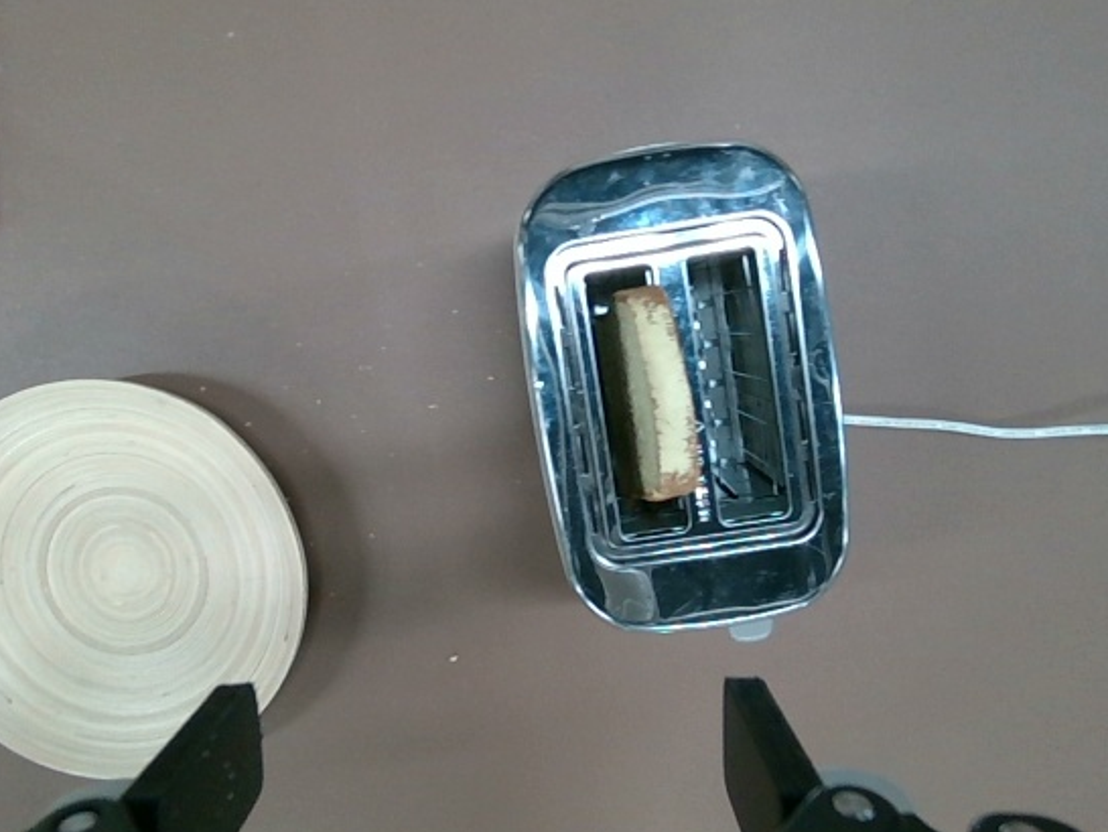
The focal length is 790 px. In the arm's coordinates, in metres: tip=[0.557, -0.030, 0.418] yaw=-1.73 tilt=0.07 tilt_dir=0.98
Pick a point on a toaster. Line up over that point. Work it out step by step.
Toaster: pixel (682, 417)
Spot straight below the gripper: (548, 482)
Offset right in the image ≈ 0.063 m
Offset up in the image ≈ 0.038 m
Image right, in the arm's axes = (cos(yaw), sin(yaw)) = (cos(-1.73), sin(-1.73)) = (-0.159, -0.987)
Image up, in the arm's axes = (-sin(yaw), cos(yaw)) = (0.987, -0.159)
Move = offset right × image right + offset up × image up = 0.063 × (-0.159, -0.987) + 0.038 × (0.987, -0.159) = (0.027, -0.068) m
Target = tip + move = (0.557, -0.030) + (0.027, -0.068) = (0.584, -0.098) m
Length of the move = √(0.027² + (-0.068)²) = 0.073 m
Already lined up (within 0.02 m)? 0.073 ≥ 0.02, so no
